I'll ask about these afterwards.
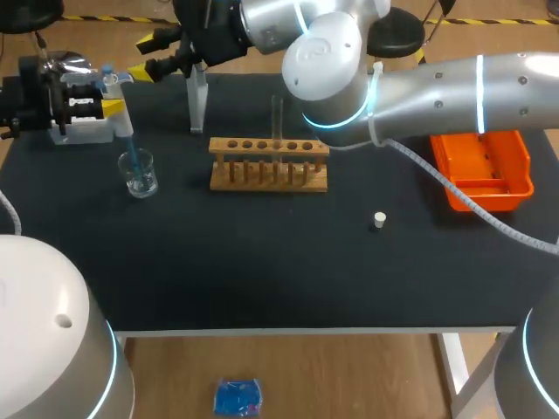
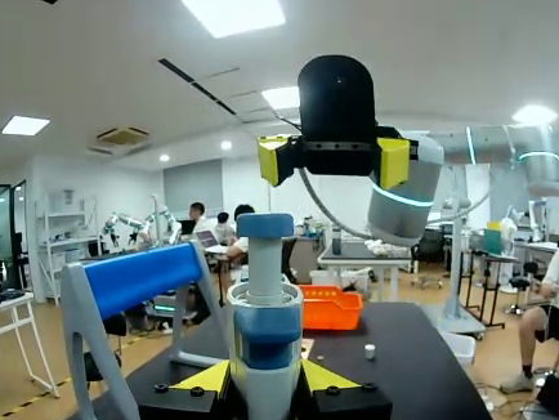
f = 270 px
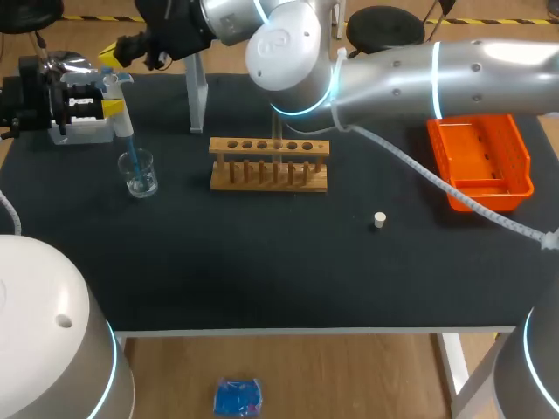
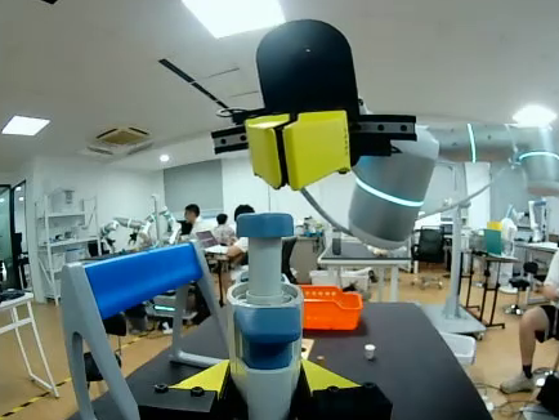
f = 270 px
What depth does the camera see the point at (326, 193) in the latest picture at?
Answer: About 5.50 m
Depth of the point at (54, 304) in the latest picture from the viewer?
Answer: About 3.00 m
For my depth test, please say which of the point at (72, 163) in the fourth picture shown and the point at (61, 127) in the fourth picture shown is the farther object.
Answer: The point at (72, 163) in the fourth picture shown
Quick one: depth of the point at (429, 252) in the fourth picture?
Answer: About 3.67 m
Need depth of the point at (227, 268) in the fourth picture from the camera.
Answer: About 2.84 m
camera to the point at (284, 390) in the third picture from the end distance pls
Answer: About 0.08 m
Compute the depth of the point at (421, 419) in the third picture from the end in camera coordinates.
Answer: About 0.29 m
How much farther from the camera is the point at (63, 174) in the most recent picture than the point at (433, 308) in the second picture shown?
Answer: 1.28 m
